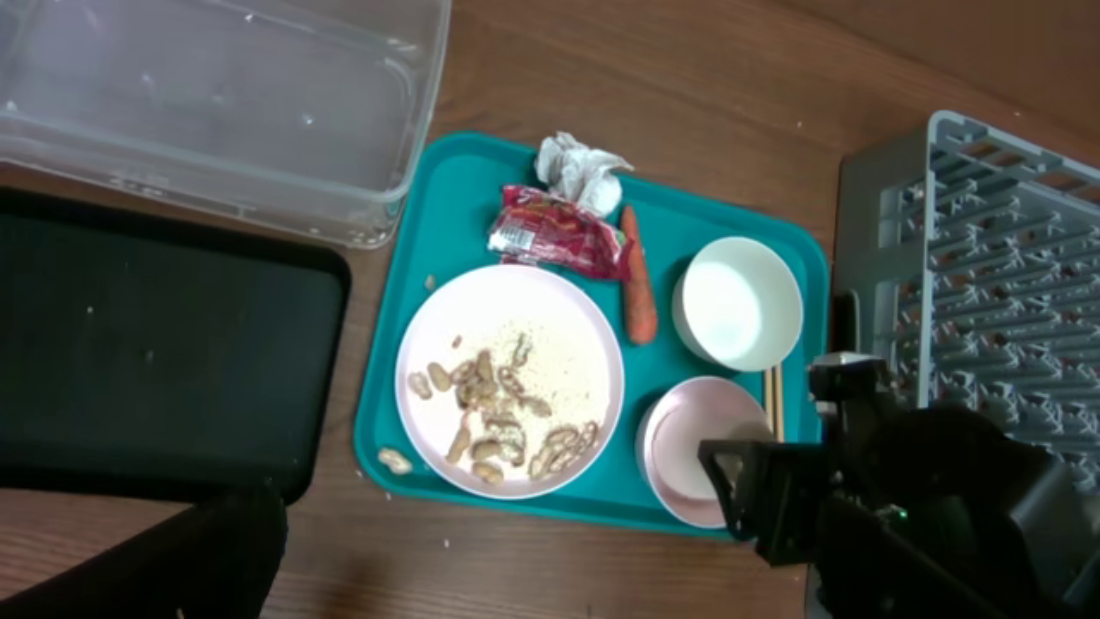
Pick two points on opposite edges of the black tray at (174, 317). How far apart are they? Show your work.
Real size ≈ 20.0 cm
Opposite edges: (152, 496), (176, 222)
Size in the image = √((176 - 152)² + (496 - 222)²) = 275 px
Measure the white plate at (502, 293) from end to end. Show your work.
Real size ≈ 18.7 cm
Opposite edges: (509, 265), (509, 499)
Size in the image = 499 - 265 = 234 px
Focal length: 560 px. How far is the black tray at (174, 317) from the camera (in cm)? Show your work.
Distance from the camera = focal length · real size / size in the image = 560 · 20.0 / 275 = 40.7 cm
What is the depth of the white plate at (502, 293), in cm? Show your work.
Distance from the camera = focal length · real size / size in the image = 560 · 18.7 / 234 = 44.8 cm
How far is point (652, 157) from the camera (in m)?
0.55
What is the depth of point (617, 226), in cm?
52.1
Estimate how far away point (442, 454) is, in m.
0.44
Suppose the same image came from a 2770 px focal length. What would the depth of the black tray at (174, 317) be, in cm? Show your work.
Distance from the camera = focal length · real size / size in the image = 2770 · 20.0 / 275 = 201.5 cm
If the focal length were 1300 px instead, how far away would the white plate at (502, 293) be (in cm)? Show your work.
Distance from the camera = focal length · real size / size in the image = 1300 · 18.7 / 234 = 103.9 cm
